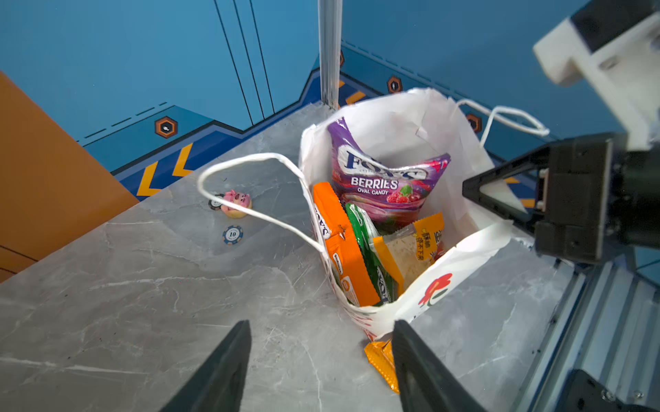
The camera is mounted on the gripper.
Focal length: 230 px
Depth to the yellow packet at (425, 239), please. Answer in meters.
Looking through the camera, the yellow packet at (425, 239) is about 0.23 meters away.
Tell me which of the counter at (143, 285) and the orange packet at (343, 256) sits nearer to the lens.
Of the orange packet at (343, 256) and the counter at (143, 285), the one nearer the lens is the orange packet.
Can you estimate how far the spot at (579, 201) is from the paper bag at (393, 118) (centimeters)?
A straight line from the paper bag at (393, 118) to the spot at (579, 201) would be 19 centimeters long.
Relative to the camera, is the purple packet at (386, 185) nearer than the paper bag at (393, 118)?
yep
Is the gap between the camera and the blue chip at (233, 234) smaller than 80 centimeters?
yep
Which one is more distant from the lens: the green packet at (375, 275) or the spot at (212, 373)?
In this photo, of the green packet at (375, 275) and the spot at (212, 373), the more distant one is the green packet at (375, 275).
